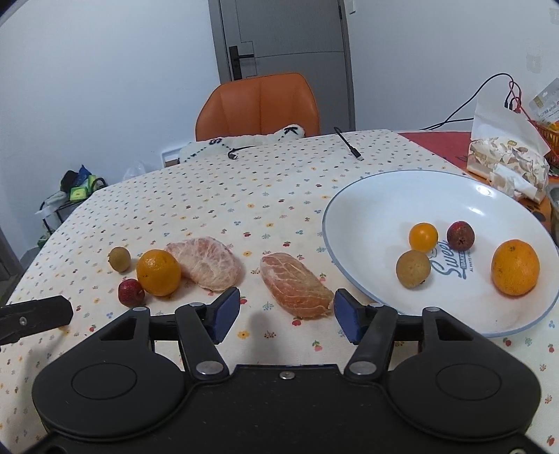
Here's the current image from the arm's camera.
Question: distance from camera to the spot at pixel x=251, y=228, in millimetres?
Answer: about 274 mm

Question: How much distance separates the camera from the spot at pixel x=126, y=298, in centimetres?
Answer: about 18.3 cm

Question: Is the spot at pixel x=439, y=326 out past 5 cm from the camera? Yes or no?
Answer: yes

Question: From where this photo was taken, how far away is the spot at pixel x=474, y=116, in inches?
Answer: about 11.6 in

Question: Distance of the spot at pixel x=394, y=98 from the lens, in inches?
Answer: about 47.0 in

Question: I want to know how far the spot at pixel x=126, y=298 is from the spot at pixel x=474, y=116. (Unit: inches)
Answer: about 19.4 in

